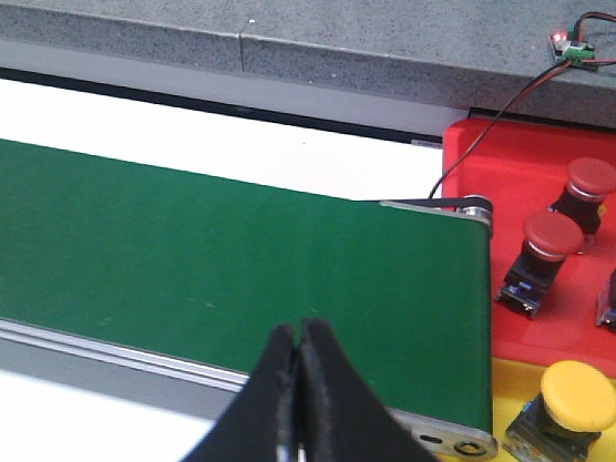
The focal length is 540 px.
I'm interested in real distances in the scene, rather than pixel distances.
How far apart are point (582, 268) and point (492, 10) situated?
0.269 meters

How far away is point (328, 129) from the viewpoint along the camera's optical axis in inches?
22.25

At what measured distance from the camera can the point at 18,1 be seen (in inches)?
20.85

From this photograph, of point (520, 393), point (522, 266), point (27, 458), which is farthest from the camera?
point (522, 266)

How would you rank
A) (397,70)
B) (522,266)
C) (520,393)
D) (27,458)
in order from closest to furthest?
1. (27,458)
2. (520,393)
3. (522,266)
4. (397,70)

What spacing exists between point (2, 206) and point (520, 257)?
36.3cm

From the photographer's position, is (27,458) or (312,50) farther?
(312,50)

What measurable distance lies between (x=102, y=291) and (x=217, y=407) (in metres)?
0.104

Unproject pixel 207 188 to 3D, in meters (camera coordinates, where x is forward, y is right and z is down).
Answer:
(0.394, -0.073, -0.031)

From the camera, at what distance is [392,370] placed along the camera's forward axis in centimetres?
30.4

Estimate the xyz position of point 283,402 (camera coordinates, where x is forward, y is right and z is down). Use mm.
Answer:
(83, -4, 26)

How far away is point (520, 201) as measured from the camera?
49.2cm

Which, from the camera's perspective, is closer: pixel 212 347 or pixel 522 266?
pixel 212 347

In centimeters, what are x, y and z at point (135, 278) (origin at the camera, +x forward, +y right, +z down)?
(33.9, -10.7, 3.0)

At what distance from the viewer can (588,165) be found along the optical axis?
0.409 meters

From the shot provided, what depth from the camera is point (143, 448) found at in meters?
0.340

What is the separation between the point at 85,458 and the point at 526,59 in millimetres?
457

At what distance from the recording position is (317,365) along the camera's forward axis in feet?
0.305

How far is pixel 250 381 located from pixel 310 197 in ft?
1.005

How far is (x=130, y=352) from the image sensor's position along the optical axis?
30.8 cm

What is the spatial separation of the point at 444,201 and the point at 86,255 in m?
0.248

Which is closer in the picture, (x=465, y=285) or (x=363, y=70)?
(x=465, y=285)

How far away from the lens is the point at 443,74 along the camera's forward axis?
1.566 feet
